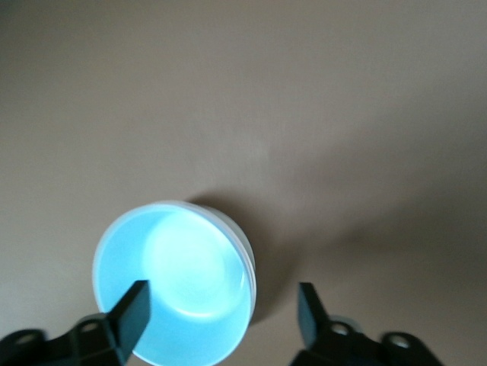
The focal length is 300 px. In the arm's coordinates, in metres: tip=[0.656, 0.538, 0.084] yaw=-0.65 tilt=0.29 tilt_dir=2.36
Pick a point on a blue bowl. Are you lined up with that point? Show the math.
Blue bowl: at (183, 287)
Spot straight below the gripper: (252, 258)
Offset right in the image ≈ -0.065 m
Offset up in the image ≈ -0.035 m
Image right, in the arm's axes = (cos(yaw), sin(yaw)) = (cos(-0.65), sin(-0.65)) = (0.796, -0.605)
Image up, in the arm's axes = (-sin(yaw), cos(yaw)) = (0.605, 0.796)
Move = offset right × image right + offset up × image up = -0.065 × (0.796, -0.605) + (-0.035) × (0.605, 0.796) = (-0.073, 0.011) m
Goal = tip + move = (0.656, 0.538) + (-0.073, 0.011) = (0.583, 0.549) m
Length of the move = √((-0.073)² + 0.011²) = 0.074 m
Lined up (within 0.02 m)? 0.074 ≥ 0.02, so no
